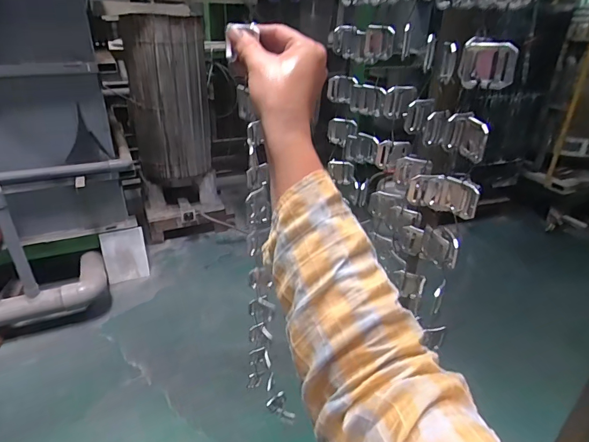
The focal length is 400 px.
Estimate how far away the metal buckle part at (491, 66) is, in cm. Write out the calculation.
Opposite edges: (459, 63), (516, 63)
Real size ≈ 4.1 cm
Apparent size = 516 - 459 = 57 px
Depth = focal length * real size / apparent size = 400 * 4.1 / 57 = 28.8 cm
